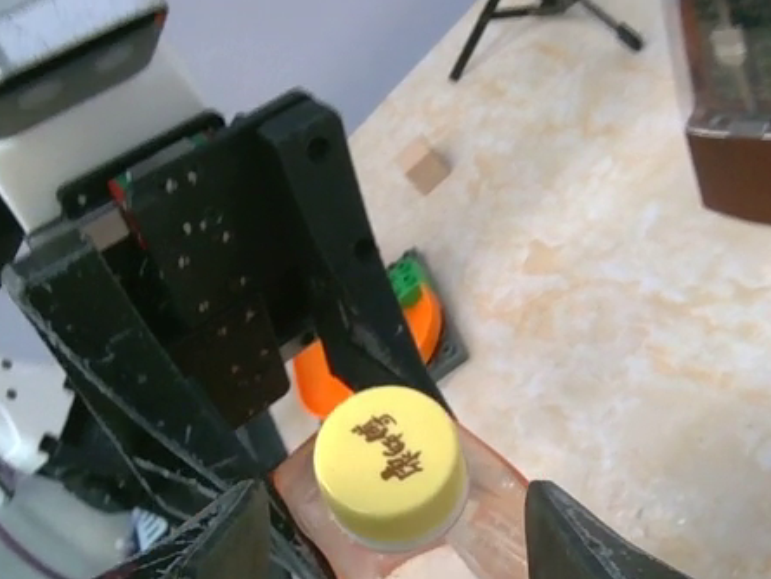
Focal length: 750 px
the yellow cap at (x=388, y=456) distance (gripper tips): 10 mm
